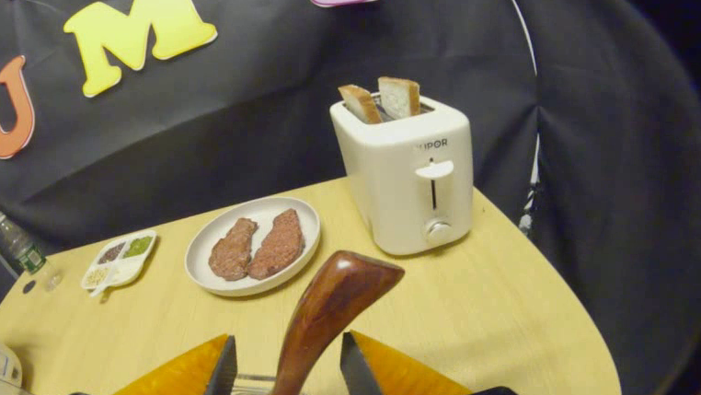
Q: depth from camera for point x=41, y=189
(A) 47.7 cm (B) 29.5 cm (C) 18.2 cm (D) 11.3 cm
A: (A) 47.7 cm
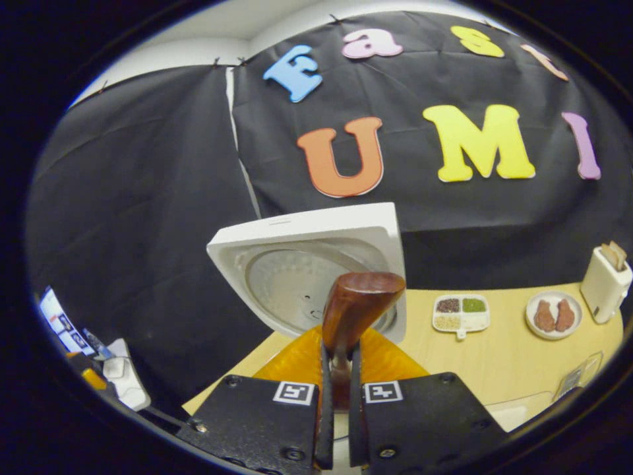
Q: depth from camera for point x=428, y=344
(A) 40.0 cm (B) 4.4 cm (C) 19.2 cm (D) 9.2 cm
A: (A) 40.0 cm
